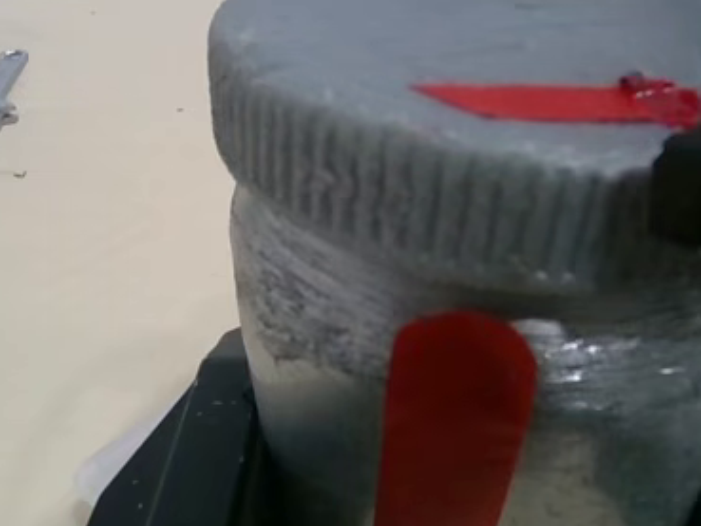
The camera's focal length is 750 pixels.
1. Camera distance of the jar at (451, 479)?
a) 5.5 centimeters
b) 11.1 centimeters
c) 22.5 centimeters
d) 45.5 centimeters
a
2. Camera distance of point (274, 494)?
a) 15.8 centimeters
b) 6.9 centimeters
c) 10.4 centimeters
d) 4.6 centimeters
b
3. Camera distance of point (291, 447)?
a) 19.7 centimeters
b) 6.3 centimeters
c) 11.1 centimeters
b
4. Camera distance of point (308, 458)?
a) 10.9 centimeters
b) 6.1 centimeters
b
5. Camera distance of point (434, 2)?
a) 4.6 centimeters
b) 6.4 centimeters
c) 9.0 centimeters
b
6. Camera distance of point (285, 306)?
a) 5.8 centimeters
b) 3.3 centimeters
a
